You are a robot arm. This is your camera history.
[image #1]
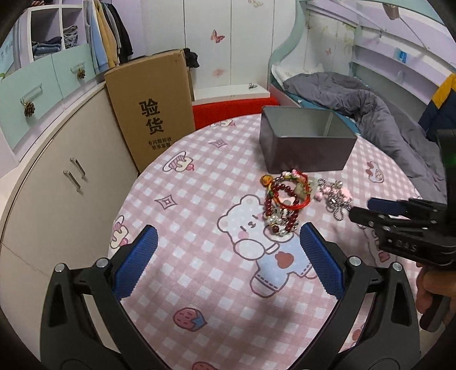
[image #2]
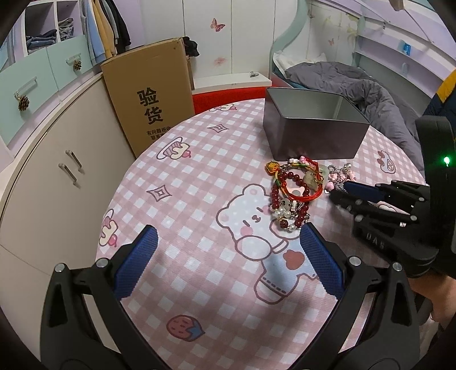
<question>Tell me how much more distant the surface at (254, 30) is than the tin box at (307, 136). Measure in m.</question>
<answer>about 0.937 meters</answer>
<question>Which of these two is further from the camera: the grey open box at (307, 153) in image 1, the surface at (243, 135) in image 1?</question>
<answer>the surface at (243, 135) in image 1</answer>
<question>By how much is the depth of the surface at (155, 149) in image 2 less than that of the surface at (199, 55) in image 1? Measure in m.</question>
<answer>0.997 meters</answer>
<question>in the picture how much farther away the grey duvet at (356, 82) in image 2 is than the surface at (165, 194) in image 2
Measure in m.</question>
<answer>about 0.629 meters</answer>
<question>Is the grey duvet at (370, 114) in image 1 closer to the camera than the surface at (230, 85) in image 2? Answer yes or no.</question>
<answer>yes</answer>
